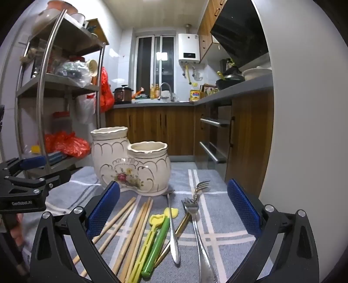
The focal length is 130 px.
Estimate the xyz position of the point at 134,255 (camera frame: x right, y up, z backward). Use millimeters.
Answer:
(-49, -136, -115)

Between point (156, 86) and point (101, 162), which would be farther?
point (156, 86)

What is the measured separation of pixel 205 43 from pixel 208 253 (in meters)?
2.056

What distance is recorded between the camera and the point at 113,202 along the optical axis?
0.093 m

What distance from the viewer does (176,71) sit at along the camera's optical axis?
2.029m

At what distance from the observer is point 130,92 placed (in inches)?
70.09

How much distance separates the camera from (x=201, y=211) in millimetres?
208

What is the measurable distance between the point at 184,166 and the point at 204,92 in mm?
1138

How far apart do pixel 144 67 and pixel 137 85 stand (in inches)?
14.63

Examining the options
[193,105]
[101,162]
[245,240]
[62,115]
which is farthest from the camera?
[193,105]

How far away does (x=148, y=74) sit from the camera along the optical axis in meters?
2.135

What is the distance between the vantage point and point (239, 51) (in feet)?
3.320

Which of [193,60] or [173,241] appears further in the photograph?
[193,60]

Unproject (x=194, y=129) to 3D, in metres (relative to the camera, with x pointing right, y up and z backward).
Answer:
(0.259, 0.181, -1.697)

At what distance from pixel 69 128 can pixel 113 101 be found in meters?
0.826

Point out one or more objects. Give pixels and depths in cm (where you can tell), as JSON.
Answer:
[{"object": "white wall", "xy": [304, 130]}, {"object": "gold fork", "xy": [201, 188], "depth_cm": 27.5}, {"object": "steel spoon handle", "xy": [173, 231], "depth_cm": 16.0}, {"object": "steel fork", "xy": [195, 225], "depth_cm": 17.2}, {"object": "green clip", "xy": [157, 246], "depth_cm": 13.1}, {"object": "yellow clip", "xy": [150, 237], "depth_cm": 14.6}]

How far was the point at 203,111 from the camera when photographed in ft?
4.067

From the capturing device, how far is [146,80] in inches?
85.16
